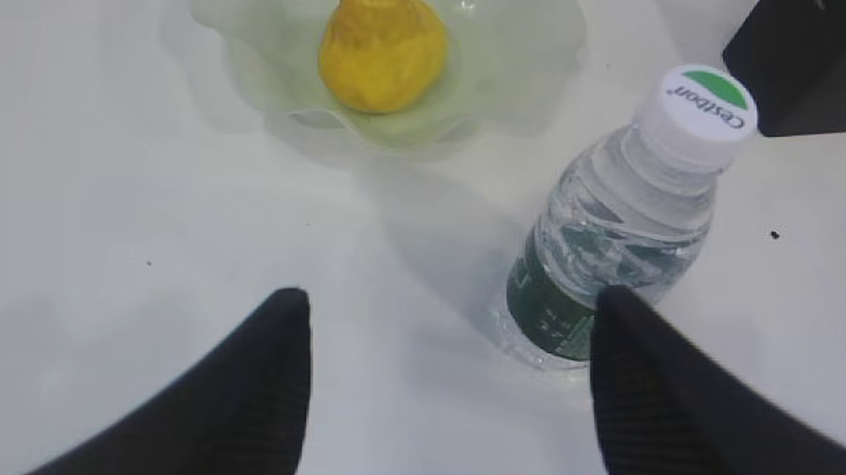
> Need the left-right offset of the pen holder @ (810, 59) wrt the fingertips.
Right by 20.7 cm.
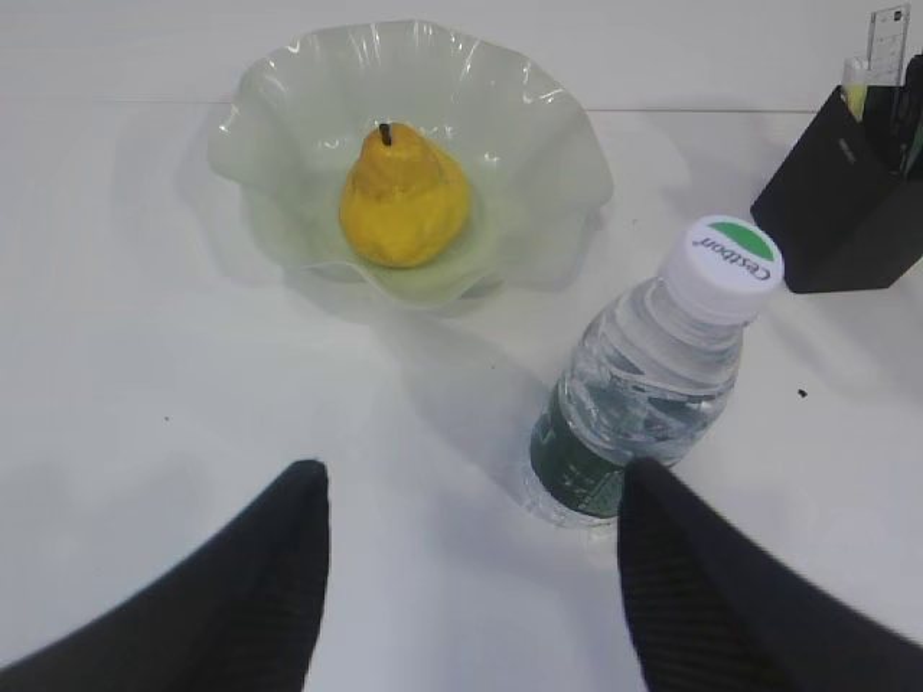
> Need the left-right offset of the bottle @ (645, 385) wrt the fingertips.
Right by 6.0 cm.
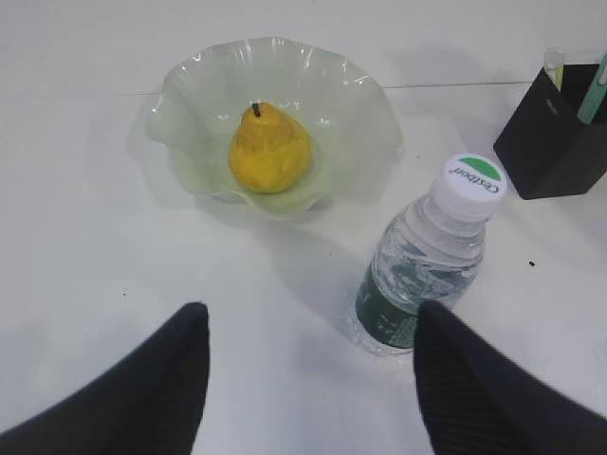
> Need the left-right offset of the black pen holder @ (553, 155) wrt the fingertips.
Right by 21.1 cm.
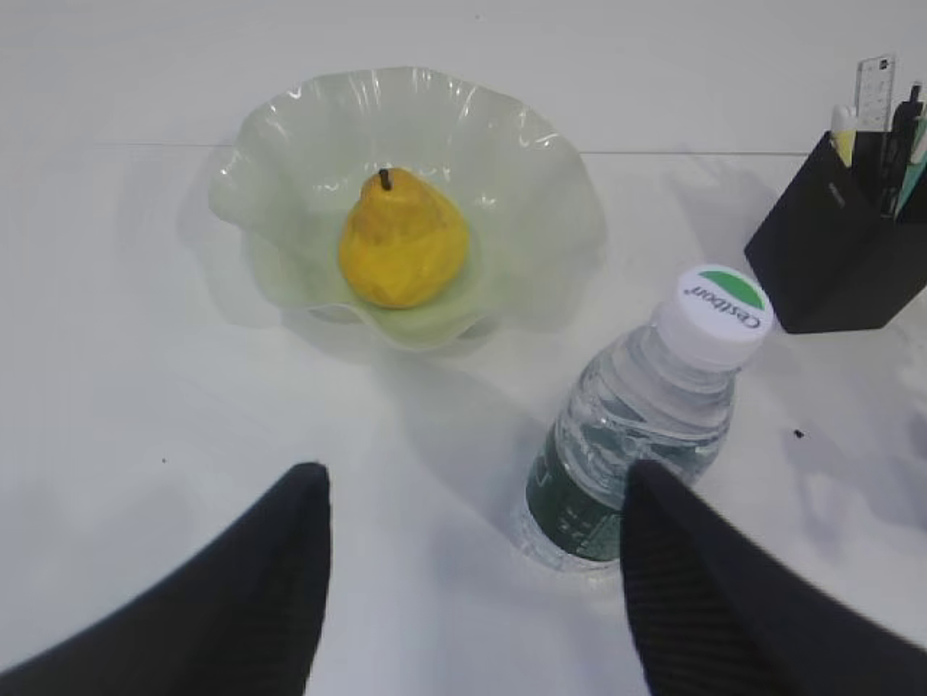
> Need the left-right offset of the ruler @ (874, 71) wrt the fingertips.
Right by 22.4 cm.
